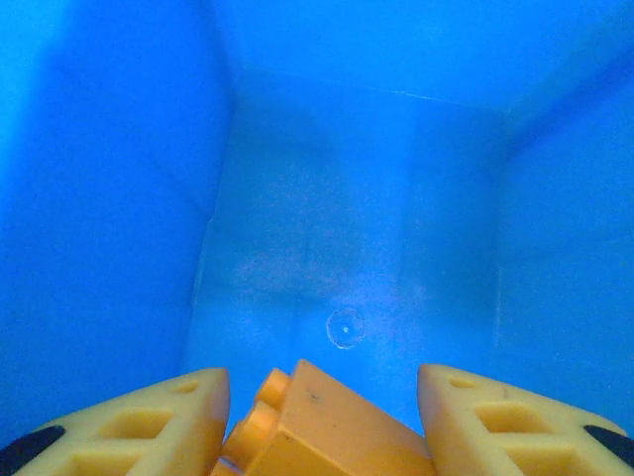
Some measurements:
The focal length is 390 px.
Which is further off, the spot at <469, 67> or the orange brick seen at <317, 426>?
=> the spot at <469, 67>
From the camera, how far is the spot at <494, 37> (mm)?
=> around 140 mm
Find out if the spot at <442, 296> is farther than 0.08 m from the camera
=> yes
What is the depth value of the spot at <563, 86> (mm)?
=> around 143 mm
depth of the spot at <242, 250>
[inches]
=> around 6.3 in
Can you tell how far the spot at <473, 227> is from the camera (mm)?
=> around 170 mm
